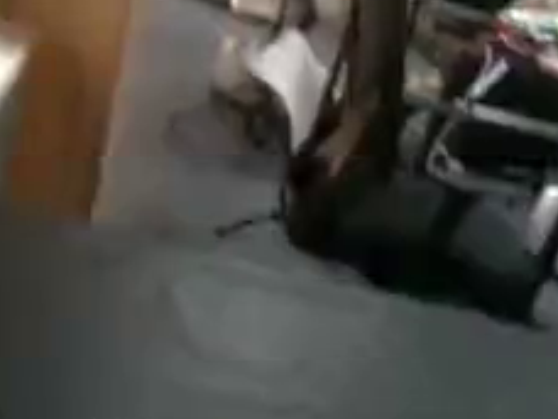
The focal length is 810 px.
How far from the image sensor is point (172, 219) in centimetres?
276.6

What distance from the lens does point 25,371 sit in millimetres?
427

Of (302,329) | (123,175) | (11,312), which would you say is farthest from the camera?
(123,175)

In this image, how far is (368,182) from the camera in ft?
5.60

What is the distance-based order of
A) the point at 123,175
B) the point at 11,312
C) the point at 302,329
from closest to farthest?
the point at 11,312, the point at 302,329, the point at 123,175

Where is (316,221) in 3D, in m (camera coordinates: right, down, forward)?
(0.073, 0.028, 1.786)

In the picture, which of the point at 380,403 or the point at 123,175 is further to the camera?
the point at 123,175

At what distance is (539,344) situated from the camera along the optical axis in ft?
2.12

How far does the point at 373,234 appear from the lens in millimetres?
1703

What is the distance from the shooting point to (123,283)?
546 millimetres

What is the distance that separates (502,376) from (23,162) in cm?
81.6

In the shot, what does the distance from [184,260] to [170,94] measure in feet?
11.65

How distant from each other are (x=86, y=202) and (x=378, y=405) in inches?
27.45

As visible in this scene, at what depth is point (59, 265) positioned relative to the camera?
1.776 feet

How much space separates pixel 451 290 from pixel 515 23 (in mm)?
942

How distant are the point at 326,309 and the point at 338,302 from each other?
0.02m

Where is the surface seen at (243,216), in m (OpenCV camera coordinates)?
(-0.139, 0.029, 2.956)

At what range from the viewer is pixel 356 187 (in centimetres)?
173.1

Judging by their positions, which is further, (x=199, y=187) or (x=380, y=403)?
(x=199, y=187)

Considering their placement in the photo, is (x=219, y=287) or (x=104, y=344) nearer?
(x=104, y=344)

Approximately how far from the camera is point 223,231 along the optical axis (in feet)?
9.07

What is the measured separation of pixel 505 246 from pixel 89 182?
3.330 ft

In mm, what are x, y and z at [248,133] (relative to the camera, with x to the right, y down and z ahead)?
(-158, -349, 3831)
